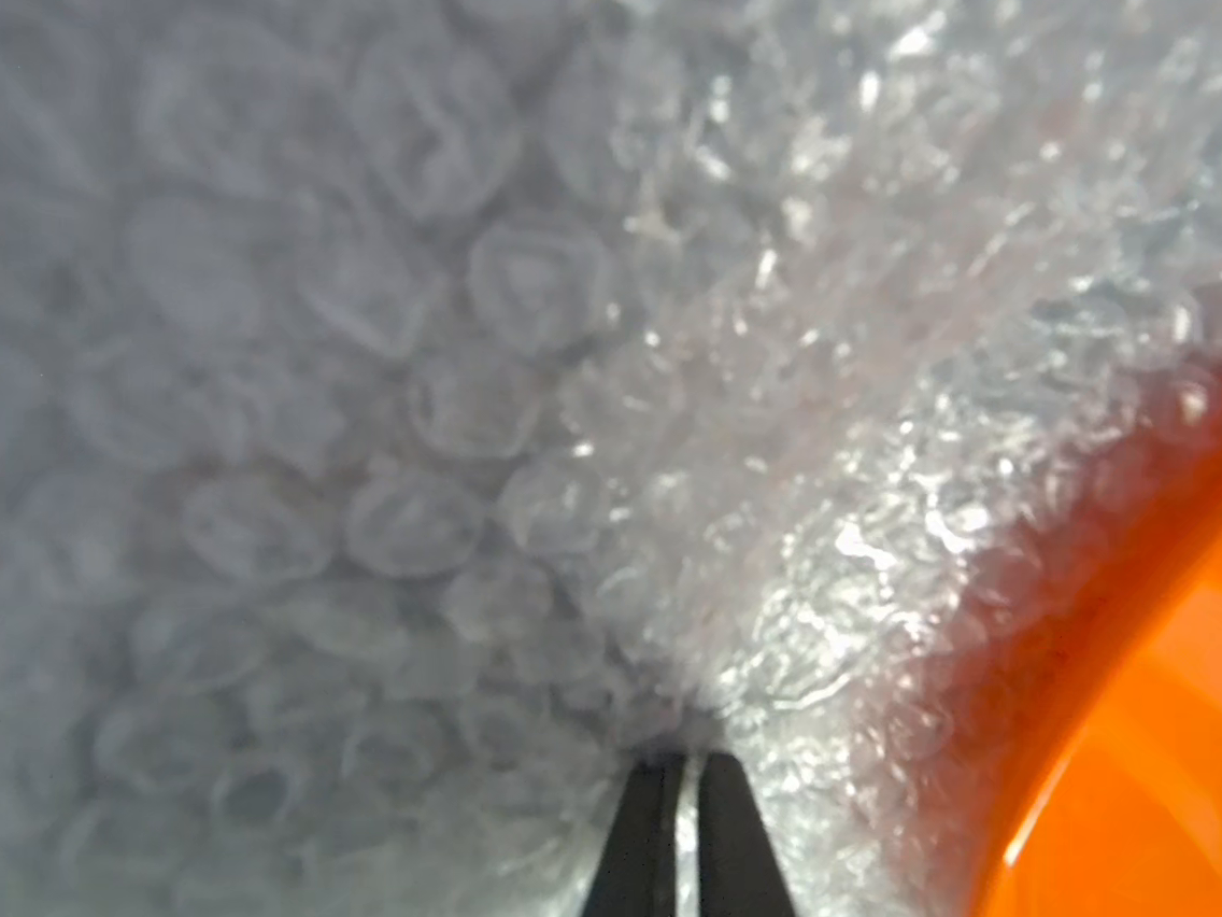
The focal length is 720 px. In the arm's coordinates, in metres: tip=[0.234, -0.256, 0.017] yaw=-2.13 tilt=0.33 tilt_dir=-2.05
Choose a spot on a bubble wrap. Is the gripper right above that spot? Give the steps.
Bubble wrap: pixel (455, 276)
Going straight down, the gripper lands at: (660, 798)
Offset right in the image ≈ -0.018 m
Offset up in the image ≈ 0.068 m
Image right, in the arm's axes = (cos(yaw), sin(yaw)) = (cos(-2.13), sin(-2.13)) = (-0.531, -0.848)
Image up, in the arm's axes = (-sin(yaw), cos(yaw)) = (0.848, -0.531)
Move = offset right × image right + offset up × image up = -0.018 × (-0.531, -0.848) + 0.068 × (0.848, -0.531) = (0.067, -0.021) m
Goal = tip + move = (0.234, -0.256) + (0.067, -0.021) = (0.301, -0.277) m
Length of the move = √(0.067² + (-0.021)²) = 0.070 m
Lined up (within 0.02 m)? 0.070 ≥ 0.02, so no
